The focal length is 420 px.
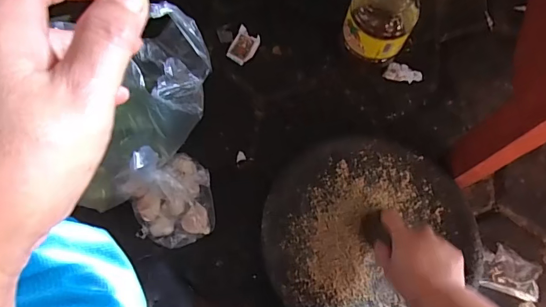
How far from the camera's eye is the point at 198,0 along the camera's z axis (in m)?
0.781

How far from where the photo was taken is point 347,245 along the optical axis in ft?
1.933

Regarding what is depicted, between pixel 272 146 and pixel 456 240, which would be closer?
pixel 456 240

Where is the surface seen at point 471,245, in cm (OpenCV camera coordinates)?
(27.9, 12.9, 59.6)

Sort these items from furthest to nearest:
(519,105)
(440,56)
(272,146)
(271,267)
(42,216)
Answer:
1. (440,56)
2. (272,146)
3. (271,267)
4. (519,105)
5. (42,216)

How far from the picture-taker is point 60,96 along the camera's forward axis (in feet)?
0.469

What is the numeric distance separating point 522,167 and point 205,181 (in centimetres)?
51.7

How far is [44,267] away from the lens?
245mm

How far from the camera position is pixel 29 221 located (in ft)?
0.441

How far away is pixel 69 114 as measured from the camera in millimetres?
143

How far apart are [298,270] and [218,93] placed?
0.321m

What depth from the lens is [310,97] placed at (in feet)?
2.387

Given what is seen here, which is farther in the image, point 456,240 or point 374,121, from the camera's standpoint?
point 374,121

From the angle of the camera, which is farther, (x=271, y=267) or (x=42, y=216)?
(x=271, y=267)

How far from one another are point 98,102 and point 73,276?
0.508 ft

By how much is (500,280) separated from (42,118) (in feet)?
2.181

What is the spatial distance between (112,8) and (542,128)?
45.0 centimetres

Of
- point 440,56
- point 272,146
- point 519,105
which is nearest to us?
point 519,105

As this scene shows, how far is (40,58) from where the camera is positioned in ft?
0.494

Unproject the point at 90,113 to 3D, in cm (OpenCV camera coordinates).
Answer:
(-6.4, -1.4, 14.9)

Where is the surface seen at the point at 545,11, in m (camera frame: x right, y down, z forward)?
(0.283, -0.148, 0.440)

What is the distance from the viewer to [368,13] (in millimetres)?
642

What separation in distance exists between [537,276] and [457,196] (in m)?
0.168
